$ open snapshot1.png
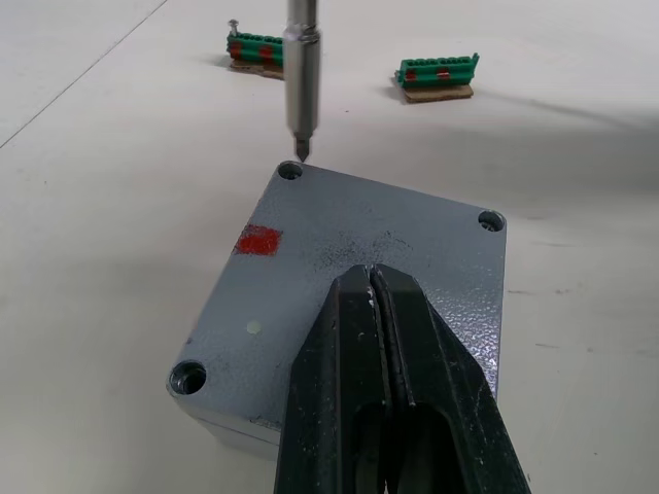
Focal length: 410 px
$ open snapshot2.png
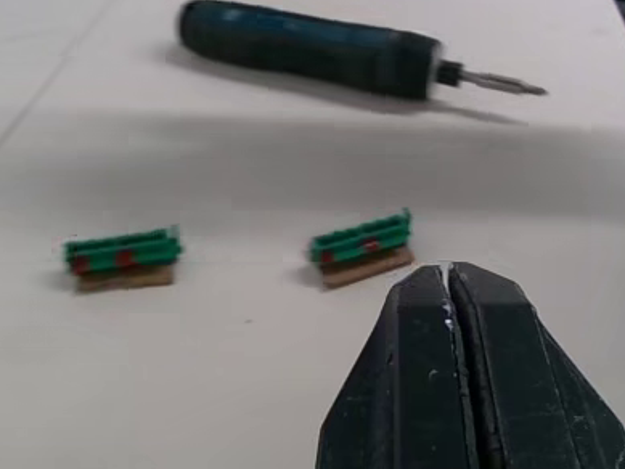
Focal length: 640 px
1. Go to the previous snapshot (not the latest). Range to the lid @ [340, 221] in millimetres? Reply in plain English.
The distance between the lens and the lid @ [340, 221] is 111mm.
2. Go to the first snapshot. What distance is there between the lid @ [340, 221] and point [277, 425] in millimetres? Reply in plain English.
distance from the lid @ [340, 221] to point [277, 425] is roughly 54mm
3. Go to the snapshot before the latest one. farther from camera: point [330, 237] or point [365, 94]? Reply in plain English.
In terms of distance to the camera, between point [330, 237] and point [365, 94] the larger belongs to point [365, 94].
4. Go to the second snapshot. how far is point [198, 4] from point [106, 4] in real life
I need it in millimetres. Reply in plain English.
Taking depth into account, point [106, 4] and point [198, 4] are 103mm apart.
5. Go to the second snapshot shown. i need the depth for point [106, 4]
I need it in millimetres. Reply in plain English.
Along the camera's viewing axis, point [106, 4] is 481mm out.
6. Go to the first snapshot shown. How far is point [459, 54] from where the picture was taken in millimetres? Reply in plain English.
The depth of point [459, 54] is 268mm.
